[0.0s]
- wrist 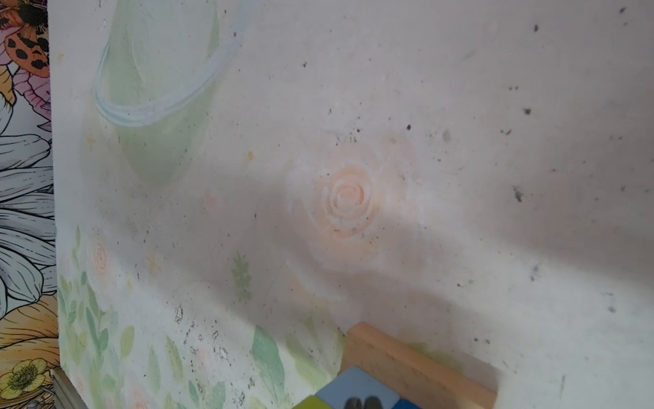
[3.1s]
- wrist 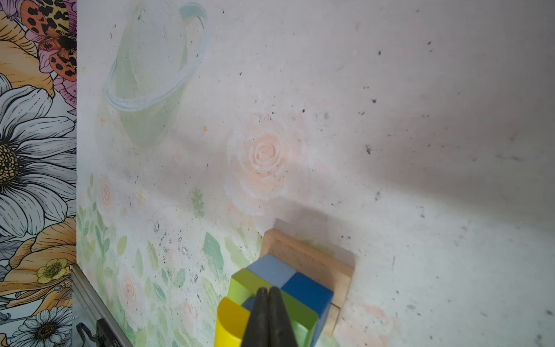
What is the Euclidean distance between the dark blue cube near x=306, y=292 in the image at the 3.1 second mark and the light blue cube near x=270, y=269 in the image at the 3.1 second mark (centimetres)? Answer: ~3.0cm
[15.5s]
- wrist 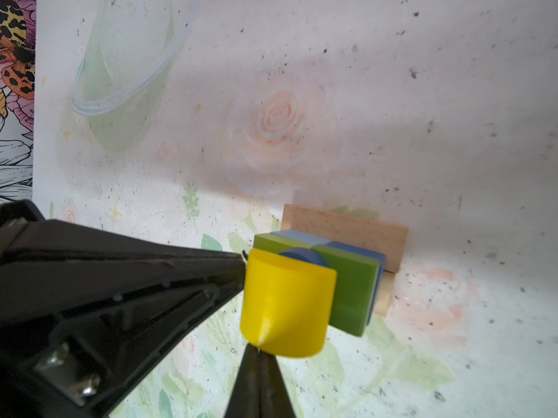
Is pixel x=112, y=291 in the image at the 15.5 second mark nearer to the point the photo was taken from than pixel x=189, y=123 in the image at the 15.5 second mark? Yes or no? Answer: yes
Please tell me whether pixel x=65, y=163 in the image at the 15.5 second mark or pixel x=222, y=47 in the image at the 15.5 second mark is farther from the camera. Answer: pixel x=65, y=163 in the image at the 15.5 second mark
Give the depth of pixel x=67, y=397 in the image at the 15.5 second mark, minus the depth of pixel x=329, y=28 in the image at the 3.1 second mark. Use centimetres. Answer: -8.8cm
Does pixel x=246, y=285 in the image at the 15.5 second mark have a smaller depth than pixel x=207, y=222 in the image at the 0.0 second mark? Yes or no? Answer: yes
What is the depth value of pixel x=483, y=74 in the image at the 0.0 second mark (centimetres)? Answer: ~13.4cm
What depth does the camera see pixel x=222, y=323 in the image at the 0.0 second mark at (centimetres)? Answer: ~26.2cm
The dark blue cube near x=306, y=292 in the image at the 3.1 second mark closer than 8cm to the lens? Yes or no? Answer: no
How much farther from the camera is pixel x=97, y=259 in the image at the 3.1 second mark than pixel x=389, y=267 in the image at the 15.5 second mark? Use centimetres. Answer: 28.5cm
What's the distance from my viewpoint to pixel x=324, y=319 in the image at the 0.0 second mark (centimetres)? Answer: ~19.3cm
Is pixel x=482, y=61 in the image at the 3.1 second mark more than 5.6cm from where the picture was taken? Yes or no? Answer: yes
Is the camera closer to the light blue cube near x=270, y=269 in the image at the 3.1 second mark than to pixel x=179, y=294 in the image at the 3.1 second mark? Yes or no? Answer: yes
